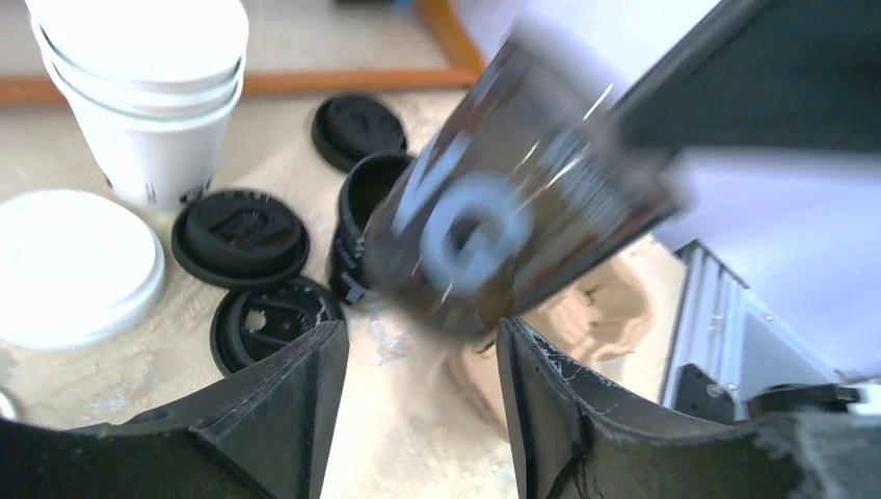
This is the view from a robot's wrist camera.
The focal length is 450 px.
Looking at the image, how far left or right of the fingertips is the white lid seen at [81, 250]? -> 202 mm left.
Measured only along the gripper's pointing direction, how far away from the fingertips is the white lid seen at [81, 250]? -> 91 mm.
